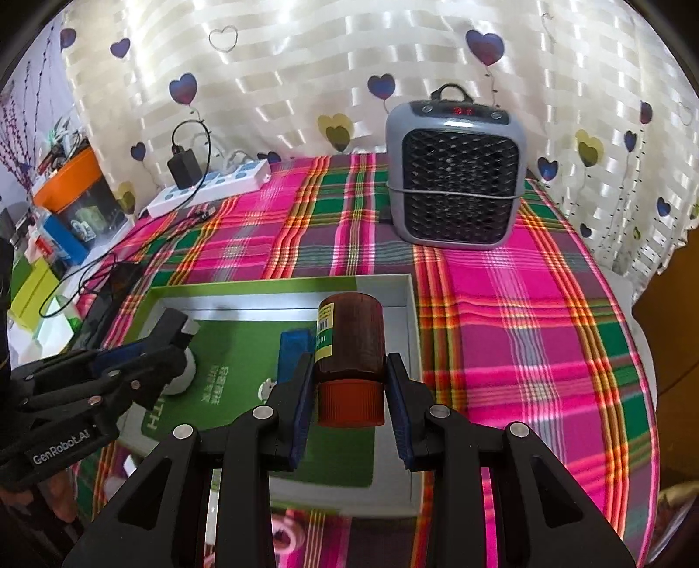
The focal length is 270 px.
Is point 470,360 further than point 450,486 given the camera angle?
Yes

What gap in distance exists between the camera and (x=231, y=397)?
16.9 cm

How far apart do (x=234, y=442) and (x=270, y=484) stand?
0.330ft

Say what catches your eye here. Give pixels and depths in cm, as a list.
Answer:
- plaid-covered table (524, 306): 18.7 cm
- grey fan heater (455, 175): 17.8 cm
- brown bottle (354, 337): 10.6 cm

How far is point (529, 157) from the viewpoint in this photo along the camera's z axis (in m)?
0.341

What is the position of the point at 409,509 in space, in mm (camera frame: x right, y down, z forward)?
(35, 121, 111)

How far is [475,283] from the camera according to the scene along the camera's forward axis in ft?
0.676

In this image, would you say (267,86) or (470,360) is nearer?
(470,360)

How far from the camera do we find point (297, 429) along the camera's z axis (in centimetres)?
7.3

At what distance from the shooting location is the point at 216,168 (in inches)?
17.99

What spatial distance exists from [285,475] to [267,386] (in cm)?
6.2

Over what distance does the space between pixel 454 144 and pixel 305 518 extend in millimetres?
262

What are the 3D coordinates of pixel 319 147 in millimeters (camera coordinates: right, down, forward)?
(-49, -256, 421)

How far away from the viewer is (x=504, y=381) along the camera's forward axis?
15.1 centimetres

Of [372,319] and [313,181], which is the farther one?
[313,181]

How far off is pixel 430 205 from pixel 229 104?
399 mm

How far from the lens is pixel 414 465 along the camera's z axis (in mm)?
65

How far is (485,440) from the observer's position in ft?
0.214
